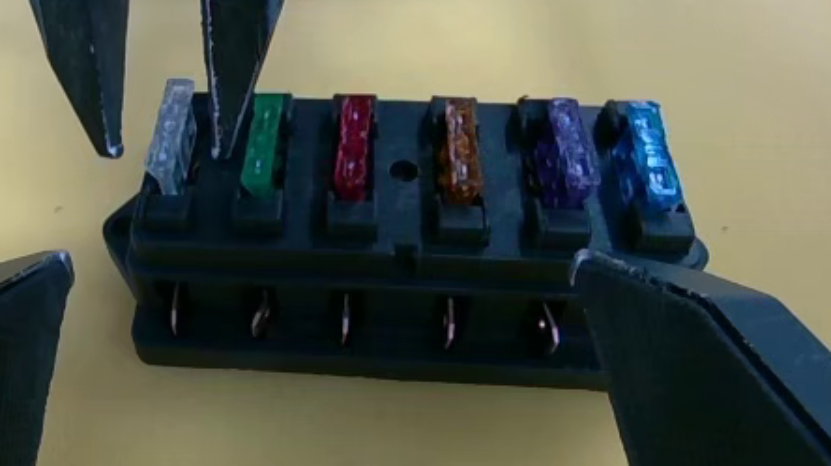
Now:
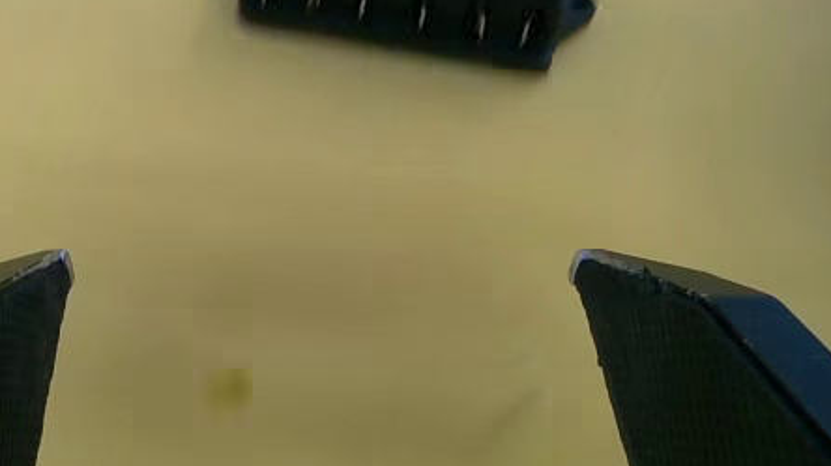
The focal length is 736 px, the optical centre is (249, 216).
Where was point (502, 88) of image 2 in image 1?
hidden
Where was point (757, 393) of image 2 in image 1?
on the gripper
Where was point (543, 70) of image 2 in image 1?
hidden
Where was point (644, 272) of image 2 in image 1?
on the gripper
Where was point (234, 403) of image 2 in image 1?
out of view
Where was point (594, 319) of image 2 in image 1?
on the gripper
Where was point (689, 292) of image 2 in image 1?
on the gripper
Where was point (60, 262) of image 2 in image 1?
on the gripper
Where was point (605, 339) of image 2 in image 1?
on the gripper
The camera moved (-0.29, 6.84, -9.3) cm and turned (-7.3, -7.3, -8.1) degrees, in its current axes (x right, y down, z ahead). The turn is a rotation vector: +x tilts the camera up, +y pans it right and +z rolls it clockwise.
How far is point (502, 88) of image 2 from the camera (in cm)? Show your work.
In image 1: hidden, so can't triangulate
Depth by eye ≈ 20.5 cm
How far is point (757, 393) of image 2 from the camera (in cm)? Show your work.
In image 1: it moves with the camera, so can't triangulate
Depth by eye ≈ 6.5 cm
